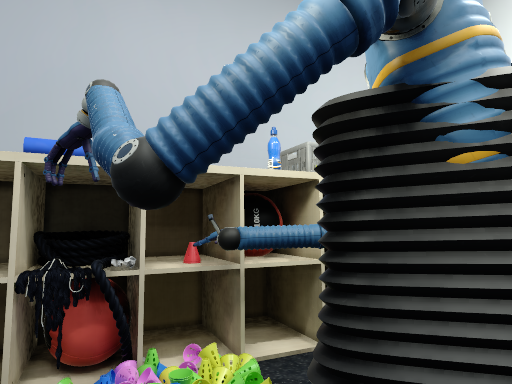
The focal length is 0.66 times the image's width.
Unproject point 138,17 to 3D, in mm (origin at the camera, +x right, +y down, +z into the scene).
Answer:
(-664, -986, 1950)

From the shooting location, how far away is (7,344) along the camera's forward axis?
1.081 meters

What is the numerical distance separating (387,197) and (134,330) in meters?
1.157

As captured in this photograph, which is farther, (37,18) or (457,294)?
(37,18)

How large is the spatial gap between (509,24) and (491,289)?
2728 millimetres

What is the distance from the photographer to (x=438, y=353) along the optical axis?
561 millimetres

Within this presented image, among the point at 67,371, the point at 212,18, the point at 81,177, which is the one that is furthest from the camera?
the point at 212,18

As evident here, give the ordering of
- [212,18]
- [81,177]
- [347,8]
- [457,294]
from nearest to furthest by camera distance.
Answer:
[347,8]
[457,294]
[81,177]
[212,18]

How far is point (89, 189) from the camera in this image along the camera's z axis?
68.67 inches

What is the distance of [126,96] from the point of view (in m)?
1.882

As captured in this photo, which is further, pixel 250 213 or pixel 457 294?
pixel 250 213

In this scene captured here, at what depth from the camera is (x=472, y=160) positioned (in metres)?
0.573

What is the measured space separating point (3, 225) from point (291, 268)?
1392 millimetres

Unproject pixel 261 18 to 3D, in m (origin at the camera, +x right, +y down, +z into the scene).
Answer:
(0.036, -1.149, 2.286)

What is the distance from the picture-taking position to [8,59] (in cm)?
167.1

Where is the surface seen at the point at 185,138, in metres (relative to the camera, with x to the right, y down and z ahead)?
(-0.101, -0.077, 0.495)

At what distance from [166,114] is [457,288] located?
1740mm

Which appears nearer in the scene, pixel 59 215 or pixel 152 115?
pixel 59 215

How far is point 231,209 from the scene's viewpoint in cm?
154.3

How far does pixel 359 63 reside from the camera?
260.5cm

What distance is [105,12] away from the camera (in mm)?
1879

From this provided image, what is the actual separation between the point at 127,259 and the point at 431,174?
113.6cm

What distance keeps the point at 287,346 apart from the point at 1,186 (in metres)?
1.499
